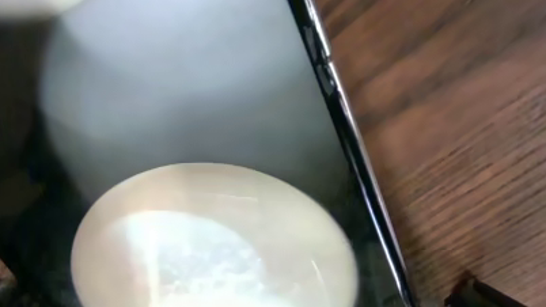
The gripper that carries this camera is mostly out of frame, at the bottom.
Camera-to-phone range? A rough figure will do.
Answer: approximately 7 cm
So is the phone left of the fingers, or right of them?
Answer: left
